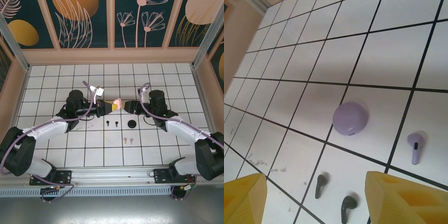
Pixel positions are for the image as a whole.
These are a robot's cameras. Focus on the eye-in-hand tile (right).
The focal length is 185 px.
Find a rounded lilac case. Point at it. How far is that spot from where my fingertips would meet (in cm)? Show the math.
Where the fingertips would meet: at (315, 181), depth ≈ 9.3 cm
Rounded lilac case: at (350, 118), depth ≈ 24.8 cm
Forward = object depth − fingertip depth = 24.8 − 9.3 = 15.5 cm
Right of the fingertips ≈ 5.0 cm
Down from the fingertips ≈ -2.8 cm
Distance = √(forward² + right² + down²) = √(15.5² + 5.0² + (-2.8)²) = 16.5 cm
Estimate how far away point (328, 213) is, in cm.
23.9
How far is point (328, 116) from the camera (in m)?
0.302
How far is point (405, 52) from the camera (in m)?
0.254
